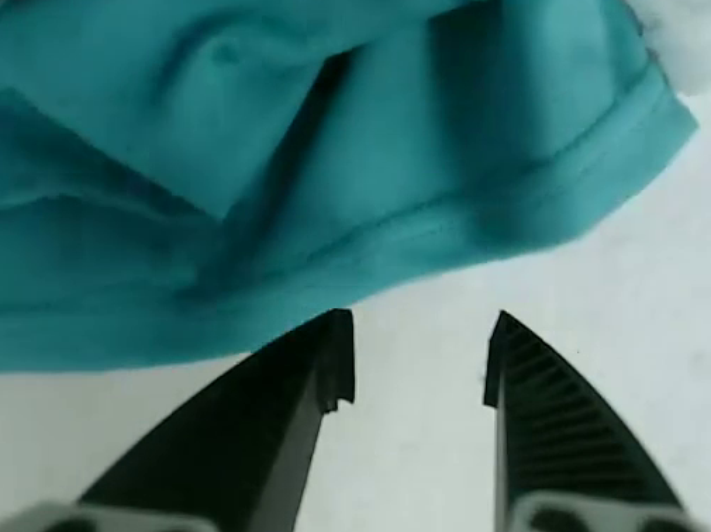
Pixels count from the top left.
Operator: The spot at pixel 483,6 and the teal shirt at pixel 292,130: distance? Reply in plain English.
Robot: From the spot at pixel 483,6 to the teal shirt at pixel 292,130 it is 52 mm.
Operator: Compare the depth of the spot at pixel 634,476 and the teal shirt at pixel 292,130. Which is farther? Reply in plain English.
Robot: Between the spot at pixel 634,476 and the teal shirt at pixel 292,130, the greater distance from the camera belongs to the teal shirt at pixel 292,130.
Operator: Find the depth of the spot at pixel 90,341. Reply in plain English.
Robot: Relative to the camera, the spot at pixel 90,341 sits at a depth of 159 mm.
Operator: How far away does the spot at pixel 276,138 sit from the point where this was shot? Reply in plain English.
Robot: The spot at pixel 276,138 has a depth from the camera of 149 mm.
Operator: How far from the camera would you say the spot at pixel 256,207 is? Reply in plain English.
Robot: The range from the camera to the spot at pixel 256,207 is 154 mm.
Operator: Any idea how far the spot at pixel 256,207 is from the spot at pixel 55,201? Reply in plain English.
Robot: The actual distance between the spot at pixel 256,207 and the spot at pixel 55,201 is close to 46 mm.
